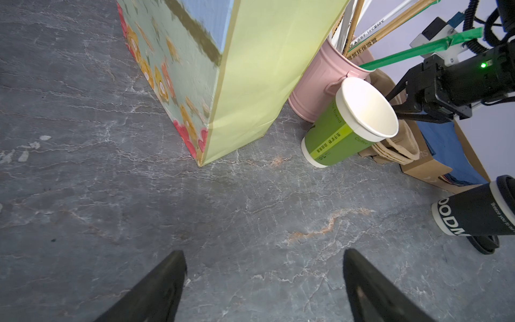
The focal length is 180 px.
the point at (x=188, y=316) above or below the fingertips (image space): Below.
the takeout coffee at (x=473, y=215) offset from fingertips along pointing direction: 7 inches.
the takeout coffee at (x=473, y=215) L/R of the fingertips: Right.
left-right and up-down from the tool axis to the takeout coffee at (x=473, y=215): Right by 14 inches; down by 5 inches.
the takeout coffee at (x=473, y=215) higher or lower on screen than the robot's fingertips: Higher.
